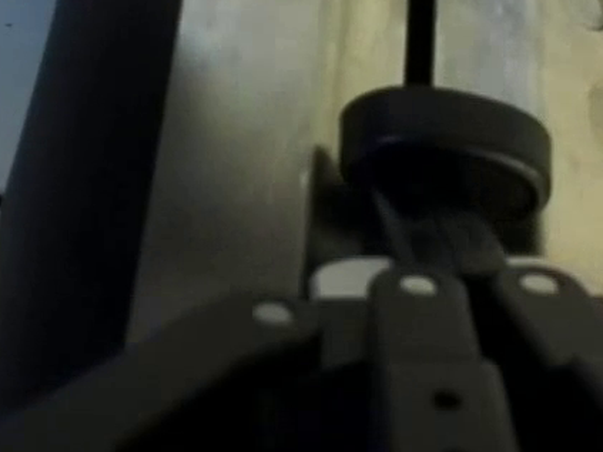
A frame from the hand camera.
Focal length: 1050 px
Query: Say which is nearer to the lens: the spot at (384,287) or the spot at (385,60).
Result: spot at (384,287)
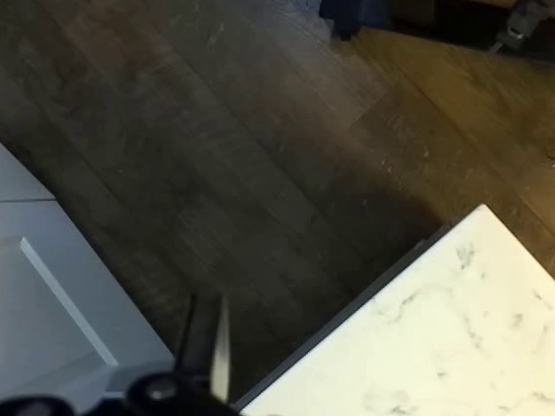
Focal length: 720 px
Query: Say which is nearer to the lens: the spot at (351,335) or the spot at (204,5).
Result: spot at (351,335)
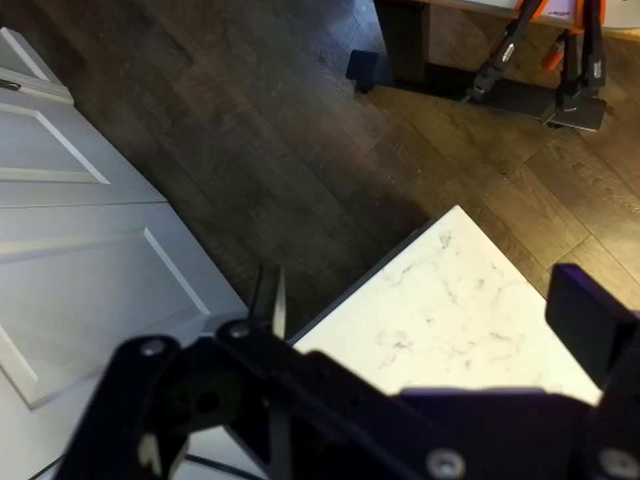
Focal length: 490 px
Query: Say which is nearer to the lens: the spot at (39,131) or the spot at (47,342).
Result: spot at (47,342)
